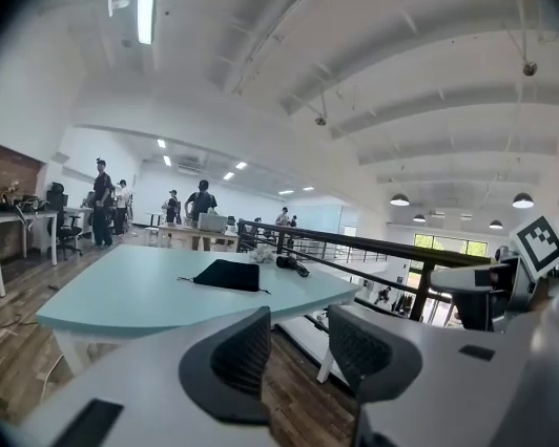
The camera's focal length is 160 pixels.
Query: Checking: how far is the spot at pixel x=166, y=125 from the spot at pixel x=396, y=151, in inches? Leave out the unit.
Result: 210.5
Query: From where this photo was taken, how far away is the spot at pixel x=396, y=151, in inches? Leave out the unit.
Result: 141.7
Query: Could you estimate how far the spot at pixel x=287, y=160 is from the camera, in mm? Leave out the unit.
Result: 3397
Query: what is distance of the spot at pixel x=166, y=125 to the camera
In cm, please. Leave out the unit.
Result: 212.0
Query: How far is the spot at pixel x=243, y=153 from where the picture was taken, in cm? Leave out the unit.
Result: 286.0
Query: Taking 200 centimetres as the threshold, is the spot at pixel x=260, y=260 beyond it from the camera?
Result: nope
